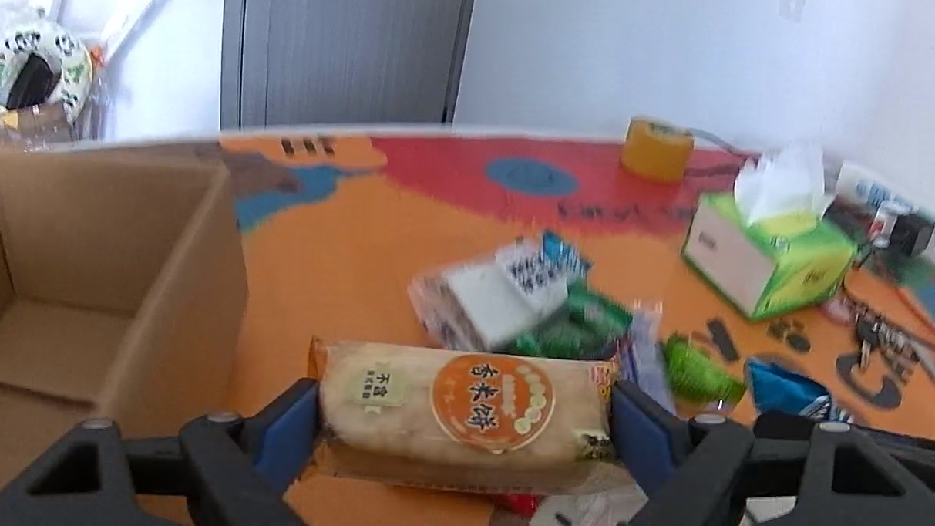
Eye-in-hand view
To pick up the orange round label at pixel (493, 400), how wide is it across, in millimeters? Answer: 30
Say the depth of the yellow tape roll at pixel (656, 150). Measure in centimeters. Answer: 61
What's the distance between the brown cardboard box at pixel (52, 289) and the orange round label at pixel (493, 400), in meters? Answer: 0.27
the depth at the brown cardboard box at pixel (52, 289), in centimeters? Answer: 26
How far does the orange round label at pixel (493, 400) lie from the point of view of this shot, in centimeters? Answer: 14
